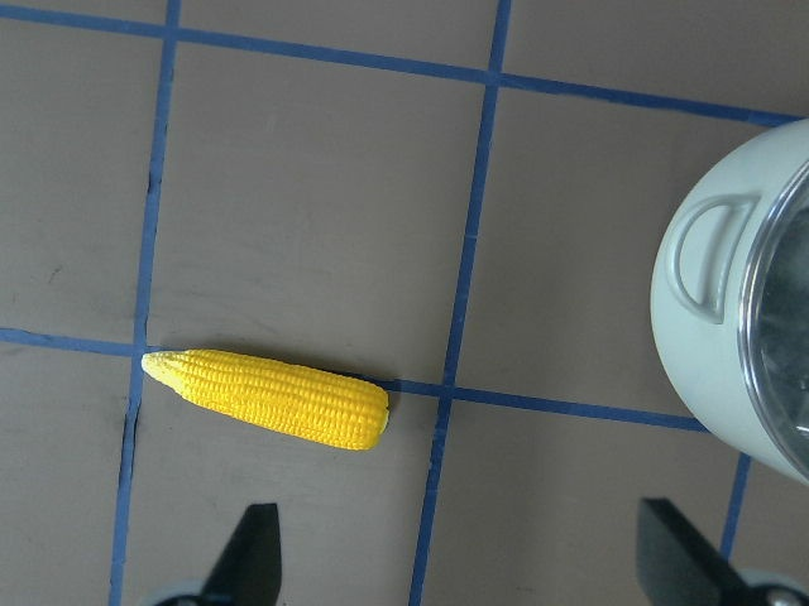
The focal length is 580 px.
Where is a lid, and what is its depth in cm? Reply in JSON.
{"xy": [774, 328], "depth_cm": 40.8}
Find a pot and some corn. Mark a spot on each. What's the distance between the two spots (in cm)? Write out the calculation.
Pot: pixel (731, 265), depth ≈ 31.8 cm
Corn: pixel (312, 404), depth ≈ 41.0 cm
Offset across the image ≈ 26.0 cm
Depth offset = 41.0 - 31.8 = 9.2 cm
Straight-line distance = sqrt(offset across the image^2 + depth offset^2) = sqrt(26.0^2 + 9.2^2) = 27.6 cm
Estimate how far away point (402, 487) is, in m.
0.463
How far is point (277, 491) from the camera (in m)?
0.464
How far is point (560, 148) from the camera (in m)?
0.437
